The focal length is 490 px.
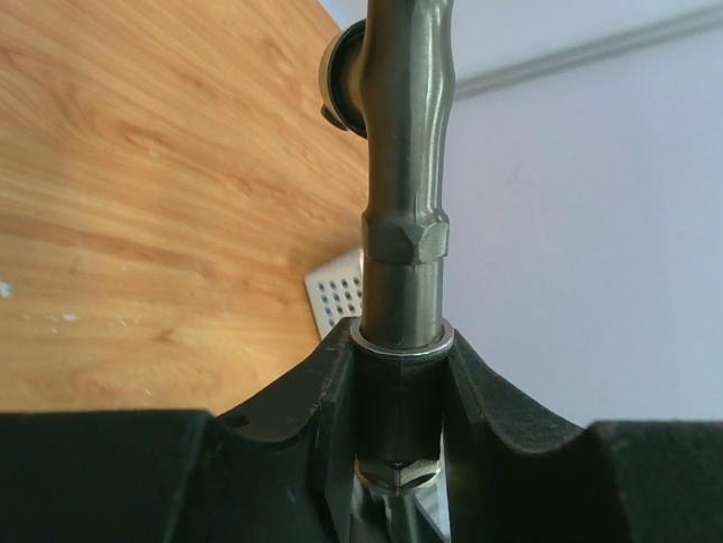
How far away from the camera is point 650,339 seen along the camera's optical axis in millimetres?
730

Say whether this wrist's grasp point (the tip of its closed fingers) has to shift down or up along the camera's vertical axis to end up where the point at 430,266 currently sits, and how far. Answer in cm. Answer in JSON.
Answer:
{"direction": "up", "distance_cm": 2.1}

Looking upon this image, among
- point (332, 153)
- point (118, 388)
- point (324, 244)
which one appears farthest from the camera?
point (332, 153)

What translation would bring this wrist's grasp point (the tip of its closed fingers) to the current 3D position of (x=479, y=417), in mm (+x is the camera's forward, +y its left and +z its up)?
(-69, -7, -4)

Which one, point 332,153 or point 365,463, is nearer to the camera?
point 365,463

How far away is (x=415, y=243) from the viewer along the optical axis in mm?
104

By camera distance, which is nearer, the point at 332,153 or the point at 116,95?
the point at 116,95

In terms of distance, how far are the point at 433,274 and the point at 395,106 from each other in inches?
1.45

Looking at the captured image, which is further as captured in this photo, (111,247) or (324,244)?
(324,244)

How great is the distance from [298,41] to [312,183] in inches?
7.68

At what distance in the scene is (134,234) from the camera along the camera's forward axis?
38.7 cm

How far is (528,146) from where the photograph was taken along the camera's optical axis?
2.880 ft

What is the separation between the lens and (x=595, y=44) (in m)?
0.833

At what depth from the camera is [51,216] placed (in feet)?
1.097

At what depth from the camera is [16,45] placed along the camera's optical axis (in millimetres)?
332

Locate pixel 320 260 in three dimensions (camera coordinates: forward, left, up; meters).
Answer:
(0.621, 0.050, 0.013)

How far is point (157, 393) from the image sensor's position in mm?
383

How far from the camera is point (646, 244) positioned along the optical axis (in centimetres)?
75.5

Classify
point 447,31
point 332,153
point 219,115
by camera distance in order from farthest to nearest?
point 332,153, point 219,115, point 447,31

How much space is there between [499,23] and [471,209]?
31.9 centimetres

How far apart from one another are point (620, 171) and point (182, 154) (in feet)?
2.284

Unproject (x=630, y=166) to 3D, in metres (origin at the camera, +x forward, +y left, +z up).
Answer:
(0.787, -0.456, 0.177)

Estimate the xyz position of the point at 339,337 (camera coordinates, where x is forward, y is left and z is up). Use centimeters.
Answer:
(12.9, 0.6, -1.7)

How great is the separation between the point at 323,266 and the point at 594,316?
1.573 ft

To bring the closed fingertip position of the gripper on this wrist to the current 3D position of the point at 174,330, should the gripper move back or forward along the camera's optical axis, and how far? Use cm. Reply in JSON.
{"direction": "forward", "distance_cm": 25.7}

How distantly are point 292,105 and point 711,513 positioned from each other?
0.639m

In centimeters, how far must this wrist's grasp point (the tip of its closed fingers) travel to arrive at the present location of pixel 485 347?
74.4
